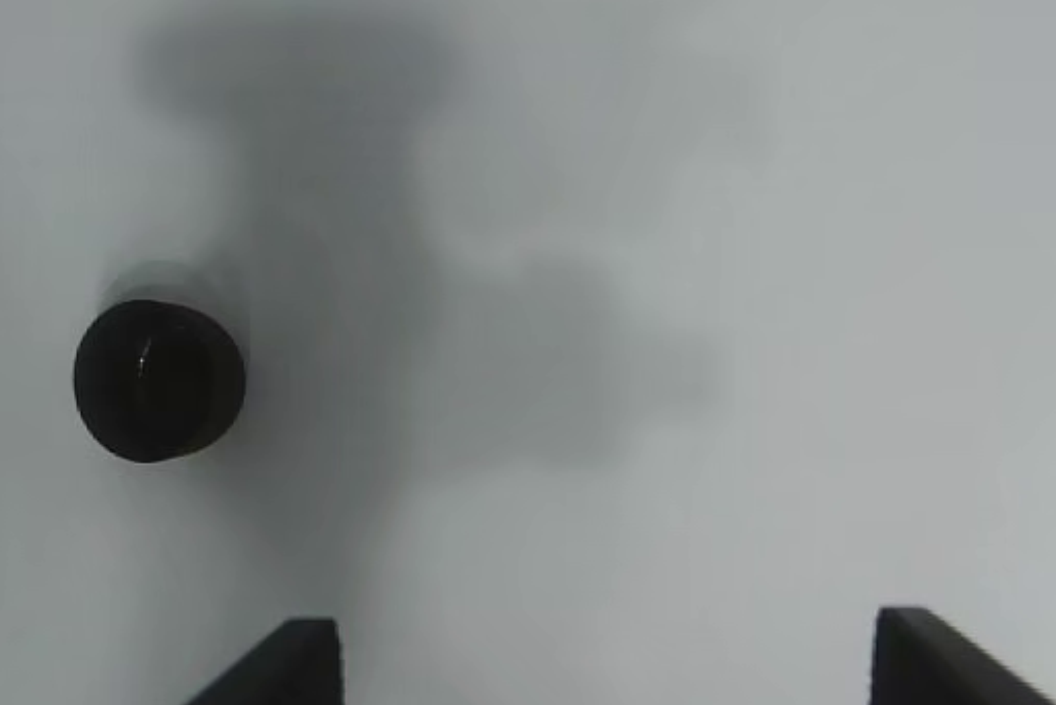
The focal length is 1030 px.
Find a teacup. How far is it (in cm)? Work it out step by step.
Position in the image: (160, 381)
Edges: (160, 302), (160, 462)
Span in the image = 462 − 302 = 160 px
Physical span ≈ 5.0 cm
Distance = focal length × physical span ÷ span in the image = 1030 × 5.0 ÷ 160 = 32.2 cm
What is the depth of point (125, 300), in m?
0.355
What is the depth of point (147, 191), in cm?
35.5
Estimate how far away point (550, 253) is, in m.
0.329
